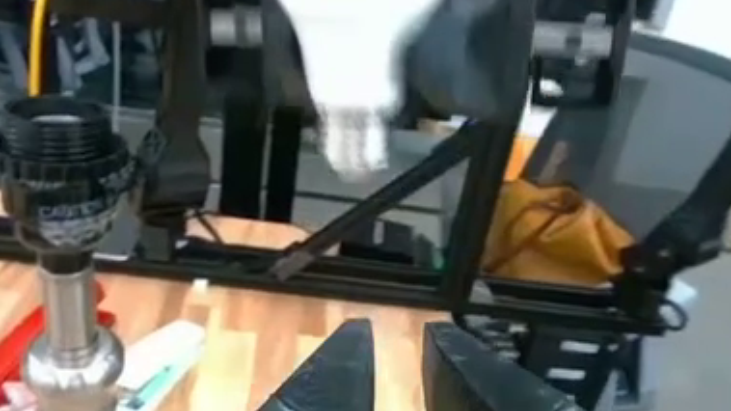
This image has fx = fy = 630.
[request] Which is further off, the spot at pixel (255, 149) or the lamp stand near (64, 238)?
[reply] the spot at pixel (255, 149)
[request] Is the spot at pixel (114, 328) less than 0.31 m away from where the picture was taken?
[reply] nope
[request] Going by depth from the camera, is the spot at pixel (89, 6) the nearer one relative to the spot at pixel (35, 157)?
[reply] nope
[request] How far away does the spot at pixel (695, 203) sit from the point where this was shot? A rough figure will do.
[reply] 0.75 m
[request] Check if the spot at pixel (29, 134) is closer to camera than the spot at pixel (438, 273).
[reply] yep
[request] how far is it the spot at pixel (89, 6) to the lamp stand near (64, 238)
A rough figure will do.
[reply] 0.91 m
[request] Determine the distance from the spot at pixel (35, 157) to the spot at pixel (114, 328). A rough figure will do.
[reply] 0.49 m
